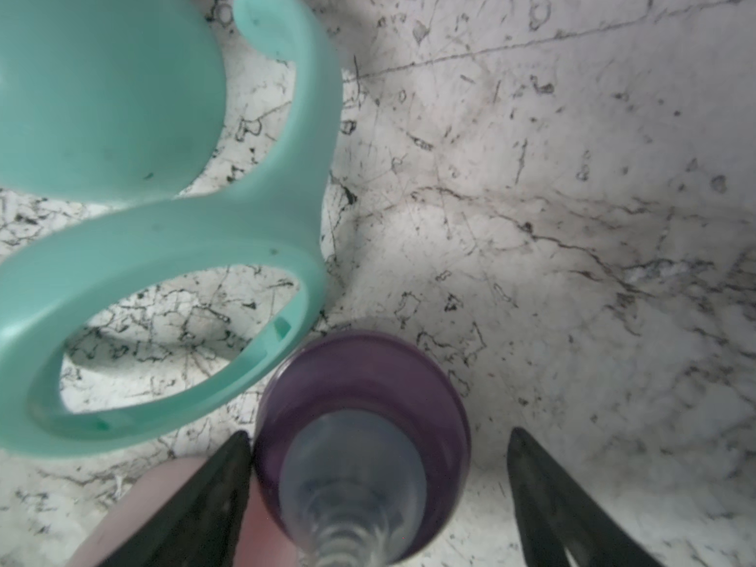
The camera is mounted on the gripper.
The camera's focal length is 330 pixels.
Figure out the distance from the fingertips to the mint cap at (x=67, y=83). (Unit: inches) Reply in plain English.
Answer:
The mint cap at (x=67, y=83) sits 4.3 in from the gripper's fingertips.
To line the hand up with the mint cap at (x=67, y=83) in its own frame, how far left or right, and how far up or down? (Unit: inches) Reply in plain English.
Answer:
Aligning the claw with the mint cap at (x=67, y=83) in the gripper's own frame takes 2.5 in left and 3.5 in up.
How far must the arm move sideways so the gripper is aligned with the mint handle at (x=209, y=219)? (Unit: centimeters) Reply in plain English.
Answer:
Centering the tool tip on the mint handle at (x=209, y=219) calls for a sideways translation of 3.0 cm left.
